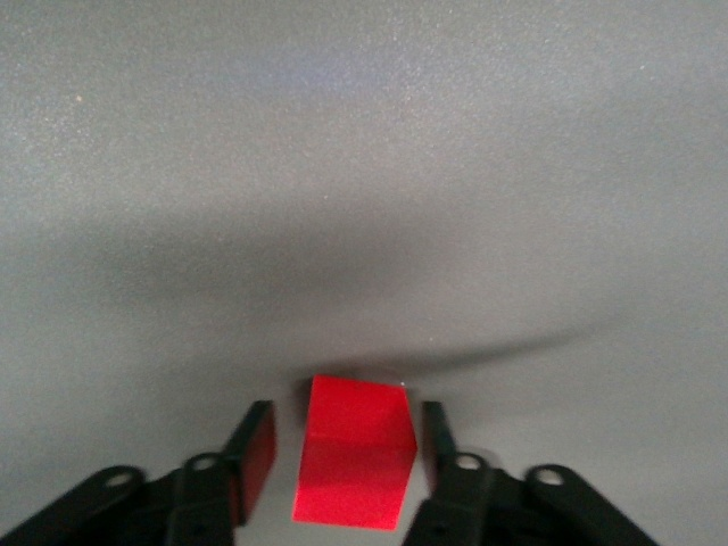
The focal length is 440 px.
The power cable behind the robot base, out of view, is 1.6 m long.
How far does the red cube at (355,454) lie from the point of view of this shot? It's roughly 0.133 m from the lens.
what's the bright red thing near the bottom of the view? a red block
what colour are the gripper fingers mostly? black
Has the point at (399,448) got more than 0.075 m of space between it and the camera? Write 1 for yes and 0 for no. 1
Check whether the point at (484,309) lies at a greater depth than the point at (233,36). Write 1 for yes and 0 for no. 1
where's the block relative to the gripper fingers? between the two fingers
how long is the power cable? 1.6 m
Camera distance of the point at (539,226)? Depth: 0.147 m.
